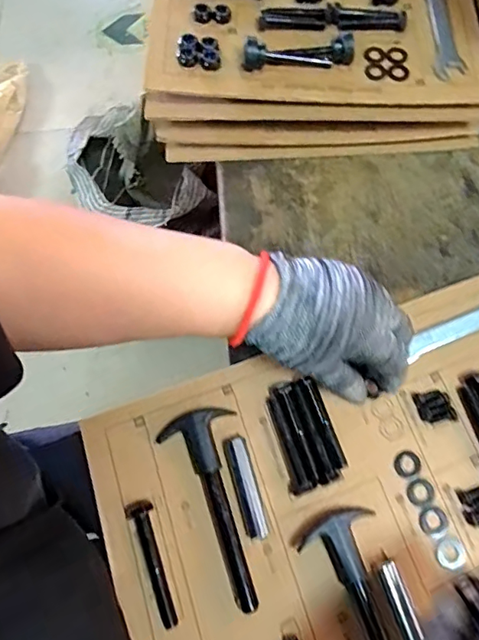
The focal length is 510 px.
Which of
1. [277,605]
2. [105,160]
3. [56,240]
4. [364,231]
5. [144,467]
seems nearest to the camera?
[56,240]

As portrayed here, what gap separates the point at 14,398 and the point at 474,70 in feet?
1.735

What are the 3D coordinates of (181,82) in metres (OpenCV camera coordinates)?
(-0.049, -0.201, 0.420)

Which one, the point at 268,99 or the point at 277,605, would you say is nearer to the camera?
the point at 277,605

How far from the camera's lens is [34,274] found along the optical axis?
0.314 metres

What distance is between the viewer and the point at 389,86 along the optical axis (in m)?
0.424

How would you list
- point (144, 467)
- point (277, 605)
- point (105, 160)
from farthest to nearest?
point (105, 160) > point (144, 467) > point (277, 605)

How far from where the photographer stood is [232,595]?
1.171ft

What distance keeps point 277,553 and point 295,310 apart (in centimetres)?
17.1

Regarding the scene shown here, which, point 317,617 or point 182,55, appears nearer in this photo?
point 317,617

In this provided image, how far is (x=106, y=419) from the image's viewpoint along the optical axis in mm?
400

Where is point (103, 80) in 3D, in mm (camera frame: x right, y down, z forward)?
(-419, -744, 1568)

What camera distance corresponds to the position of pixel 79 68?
1529 millimetres

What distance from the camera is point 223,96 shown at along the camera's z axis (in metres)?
0.424

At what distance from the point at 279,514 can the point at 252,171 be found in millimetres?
296

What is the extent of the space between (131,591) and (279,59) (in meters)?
0.420

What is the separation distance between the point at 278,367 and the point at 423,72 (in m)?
0.292

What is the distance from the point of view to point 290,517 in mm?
371

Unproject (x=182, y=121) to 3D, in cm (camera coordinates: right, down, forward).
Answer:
(-5.0, -17.7, 44.5)

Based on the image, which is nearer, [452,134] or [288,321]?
[288,321]

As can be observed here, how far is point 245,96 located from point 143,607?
38.8 centimetres

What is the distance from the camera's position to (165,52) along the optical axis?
427 millimetres

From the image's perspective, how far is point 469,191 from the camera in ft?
1.479
